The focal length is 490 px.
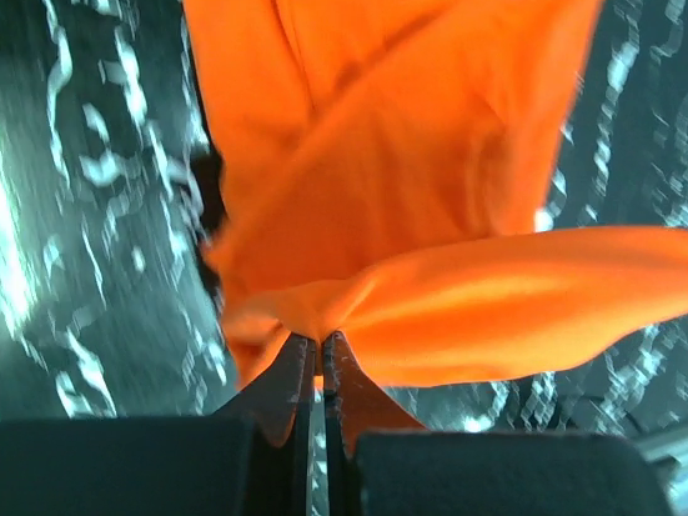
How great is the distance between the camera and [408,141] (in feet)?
0.907

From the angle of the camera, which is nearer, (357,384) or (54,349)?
(357,384)

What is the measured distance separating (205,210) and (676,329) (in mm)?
461

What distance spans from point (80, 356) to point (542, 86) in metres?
0.302

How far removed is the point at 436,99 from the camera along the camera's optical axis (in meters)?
0.275

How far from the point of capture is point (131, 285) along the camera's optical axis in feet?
0.813

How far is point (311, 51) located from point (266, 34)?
0.91 inches

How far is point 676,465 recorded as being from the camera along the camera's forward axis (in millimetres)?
585

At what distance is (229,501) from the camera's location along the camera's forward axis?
0.030m

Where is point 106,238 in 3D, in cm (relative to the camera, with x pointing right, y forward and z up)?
(-11.6, 23.4, 1.0)

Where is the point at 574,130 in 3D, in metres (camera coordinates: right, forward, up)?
(0.154, 0.331, 0.085)

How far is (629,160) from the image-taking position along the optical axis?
1.186ft

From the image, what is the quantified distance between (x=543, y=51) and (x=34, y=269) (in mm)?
295

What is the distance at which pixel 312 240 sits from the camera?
0.268 metres

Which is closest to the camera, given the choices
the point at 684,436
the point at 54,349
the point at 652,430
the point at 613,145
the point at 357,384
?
the point at 357,384

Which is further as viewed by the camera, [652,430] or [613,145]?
[652,430]

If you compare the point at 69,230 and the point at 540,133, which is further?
the point at 540,133

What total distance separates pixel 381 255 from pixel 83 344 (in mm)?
170

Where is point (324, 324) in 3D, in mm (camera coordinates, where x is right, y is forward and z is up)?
(-6, 143, -20)

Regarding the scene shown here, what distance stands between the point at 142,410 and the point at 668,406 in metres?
0.535

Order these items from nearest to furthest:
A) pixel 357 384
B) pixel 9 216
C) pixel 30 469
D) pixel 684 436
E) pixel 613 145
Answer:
pixel 30 469 → pixel 357 384 → pixel 9 216 → pixel 613 145 → pixel 684 436

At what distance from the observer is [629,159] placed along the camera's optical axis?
1.184 feet

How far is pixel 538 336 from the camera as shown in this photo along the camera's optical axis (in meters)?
0.200
